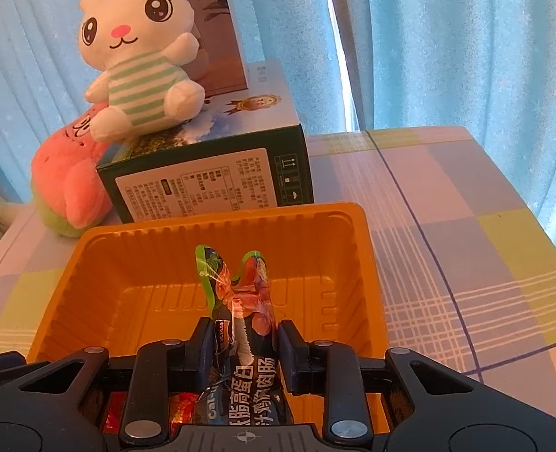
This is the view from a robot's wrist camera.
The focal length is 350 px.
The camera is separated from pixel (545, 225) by 630 millimeters.
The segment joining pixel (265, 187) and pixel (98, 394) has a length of 275 millimeters.
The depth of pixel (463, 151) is 456 millimeters.
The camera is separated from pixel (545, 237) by 314 millimeters.
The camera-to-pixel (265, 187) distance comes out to 332 millimeters.
